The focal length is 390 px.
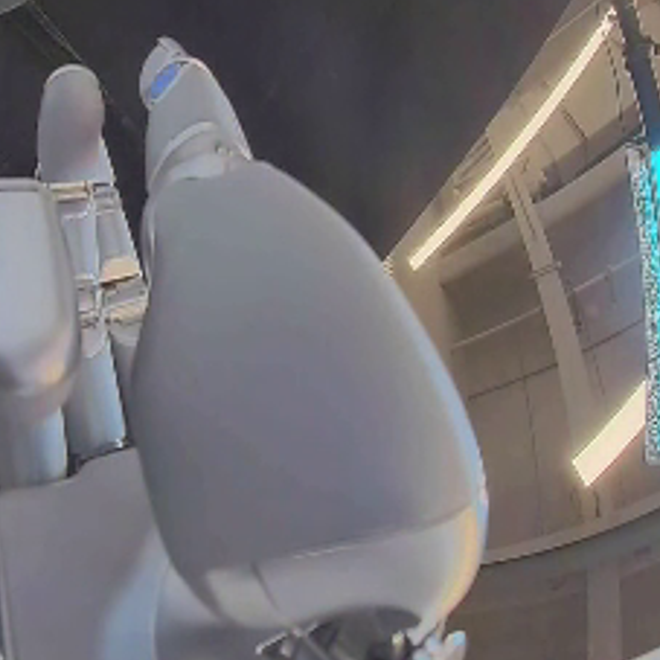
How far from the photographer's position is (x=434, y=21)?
41.85 inches

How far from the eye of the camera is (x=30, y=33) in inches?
24.36

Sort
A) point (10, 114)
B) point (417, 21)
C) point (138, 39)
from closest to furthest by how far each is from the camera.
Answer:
point (10, 114) < point (138, 39) < point (417, 21)

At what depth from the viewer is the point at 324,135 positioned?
111.9cm

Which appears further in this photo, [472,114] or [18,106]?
[472,114]

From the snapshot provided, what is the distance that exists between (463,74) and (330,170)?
20.84 inches

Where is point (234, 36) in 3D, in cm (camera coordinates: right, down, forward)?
(-22.8, -62.6, 89.8)

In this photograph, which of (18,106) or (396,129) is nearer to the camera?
(18,106)

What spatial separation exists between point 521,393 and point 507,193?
3.728 ft

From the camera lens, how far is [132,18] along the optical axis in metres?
0.78

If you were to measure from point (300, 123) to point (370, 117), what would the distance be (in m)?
0.22

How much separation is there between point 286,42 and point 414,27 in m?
0.41

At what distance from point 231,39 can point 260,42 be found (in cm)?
8.2

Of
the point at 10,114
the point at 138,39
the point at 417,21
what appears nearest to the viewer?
the point at 10,114

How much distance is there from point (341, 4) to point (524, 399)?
102.41 inches

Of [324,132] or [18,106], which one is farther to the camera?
[324,132]

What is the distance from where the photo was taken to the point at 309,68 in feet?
3.31

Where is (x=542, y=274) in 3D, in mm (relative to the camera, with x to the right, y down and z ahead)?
(1401, -213, 2482)

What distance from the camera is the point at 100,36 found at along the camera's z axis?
767 millimetres

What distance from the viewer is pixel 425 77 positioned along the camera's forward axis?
1138mm

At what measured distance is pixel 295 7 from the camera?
912 millimetres

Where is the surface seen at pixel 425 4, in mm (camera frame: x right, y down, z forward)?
(345, -748, 1027)

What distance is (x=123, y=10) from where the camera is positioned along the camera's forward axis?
758 mm
